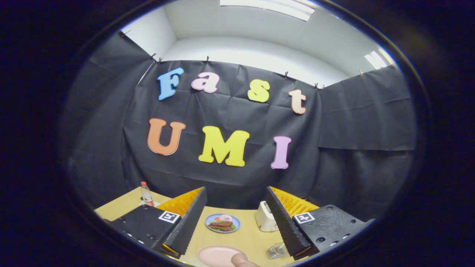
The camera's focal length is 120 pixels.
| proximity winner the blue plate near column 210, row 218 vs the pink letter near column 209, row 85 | blue plate |
